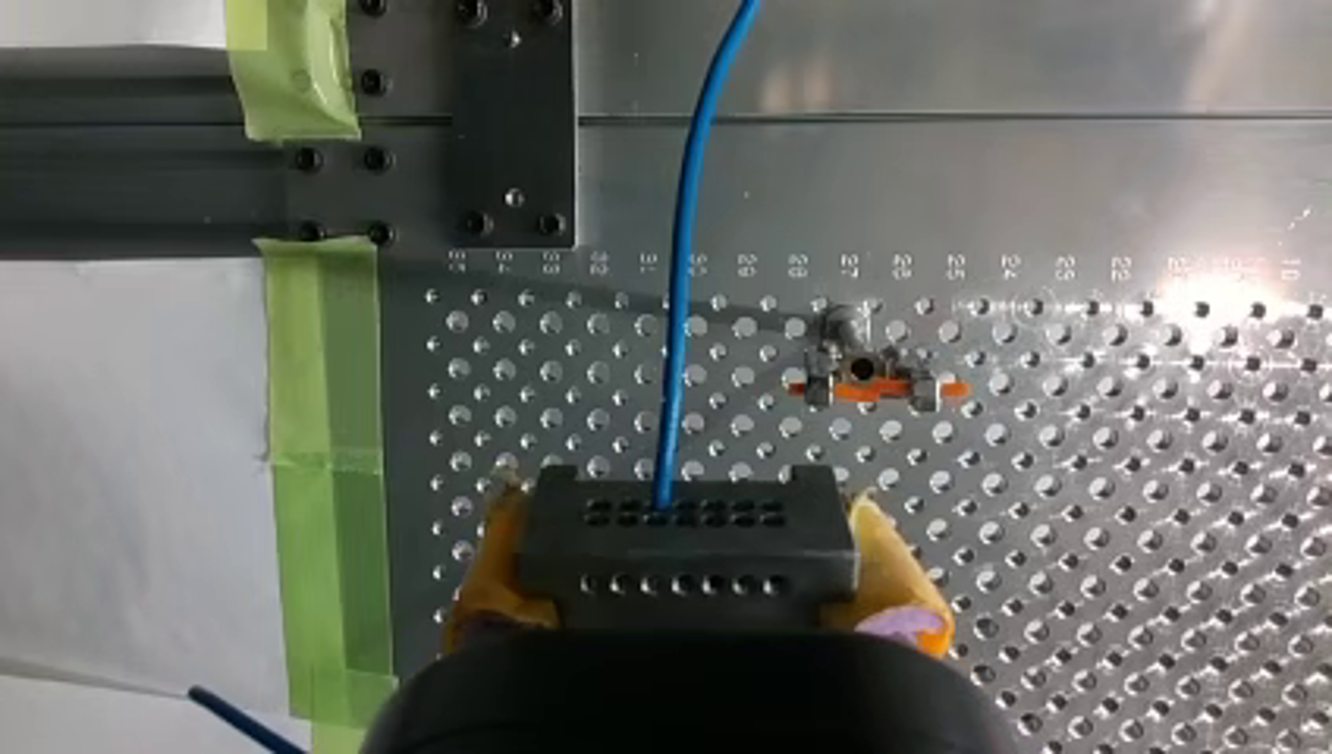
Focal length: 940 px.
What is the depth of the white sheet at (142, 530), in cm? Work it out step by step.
True span ≈ 19.4 cm
Edges: (142, 262), (142, 680)
Apparent span = 680 − 262 = 418 px
Distance = focal length × true span / apparent span = 940 × 19.4 / 418 = 43.6 cm
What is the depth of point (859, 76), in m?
0.36
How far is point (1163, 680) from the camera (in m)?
0.38
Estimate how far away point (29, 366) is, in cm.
42.3
